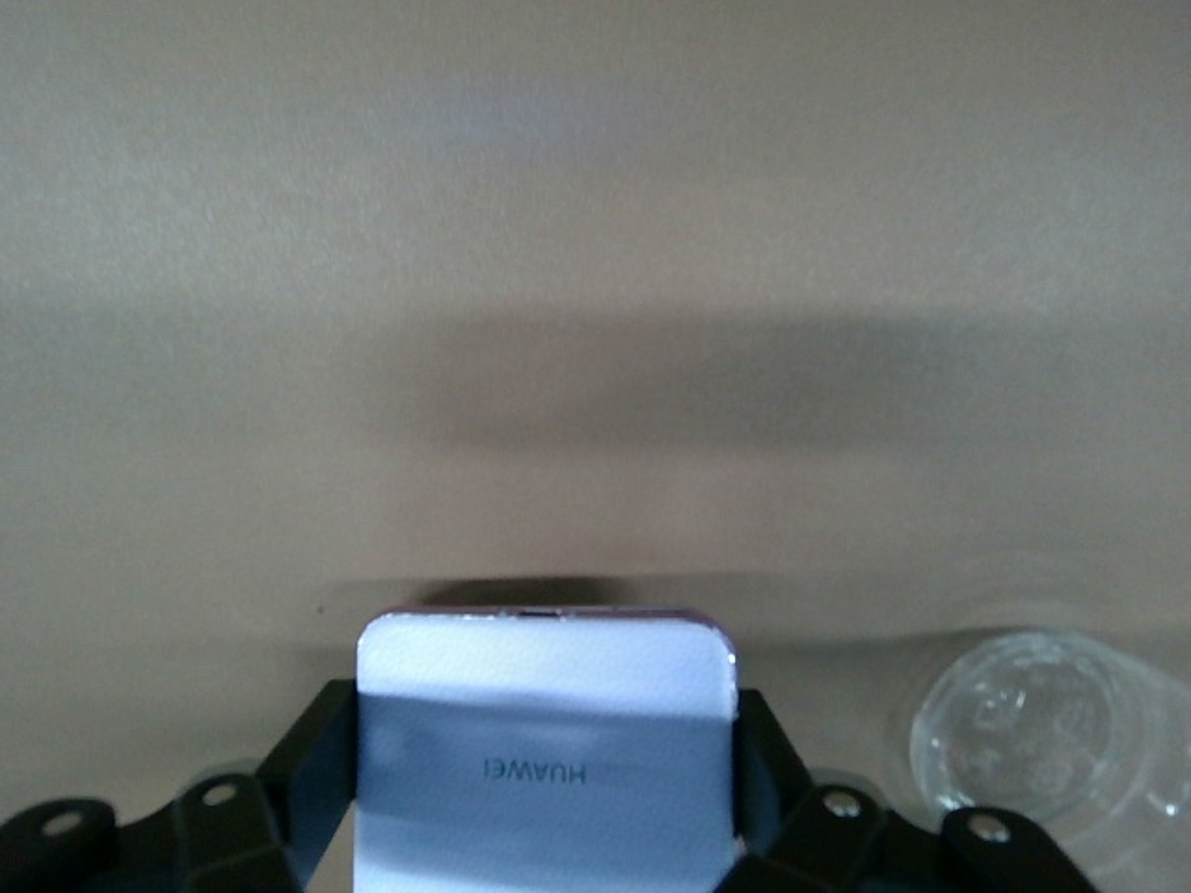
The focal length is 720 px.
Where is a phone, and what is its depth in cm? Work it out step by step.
Pixel: (548, 748)
Edges: (360, 750), (730, 750)
Apparent span = 730 - 360 = 370 px
Actual span ≈ 7.0 cm
Depth = focal length · actual span / apparent span = 720 · 7.0 / 370 = 13.6 cm
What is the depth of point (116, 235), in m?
0.146
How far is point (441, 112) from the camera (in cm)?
14.6
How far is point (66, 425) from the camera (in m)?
0.152
